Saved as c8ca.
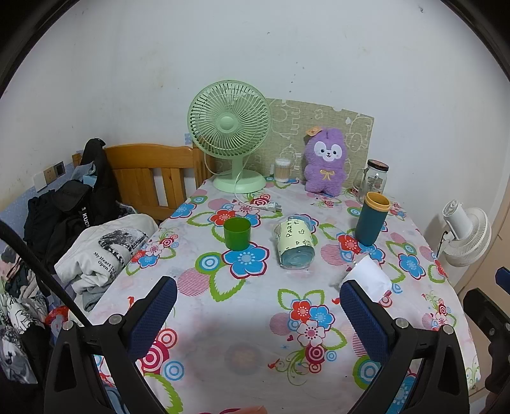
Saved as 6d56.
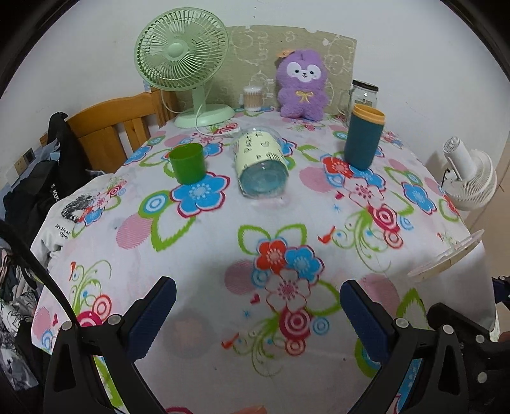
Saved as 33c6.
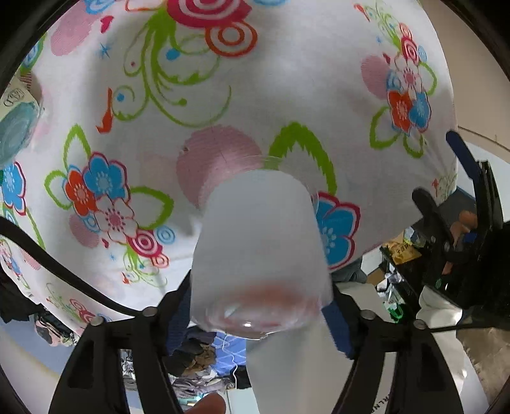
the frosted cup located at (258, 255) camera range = 3.2 in
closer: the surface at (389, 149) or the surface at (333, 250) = the surface at (389, 149)
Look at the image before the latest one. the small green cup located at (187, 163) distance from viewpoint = 9.9 in
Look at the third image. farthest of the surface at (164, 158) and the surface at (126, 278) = the surface at (126, 278)
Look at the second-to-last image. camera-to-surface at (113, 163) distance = 26.8 in
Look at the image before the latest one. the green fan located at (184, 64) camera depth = 11.5 in
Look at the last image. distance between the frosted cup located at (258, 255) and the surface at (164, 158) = 3.4 in
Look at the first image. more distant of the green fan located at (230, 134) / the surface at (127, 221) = the surface at (127, 221)
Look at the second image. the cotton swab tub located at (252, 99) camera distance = 19.3 in
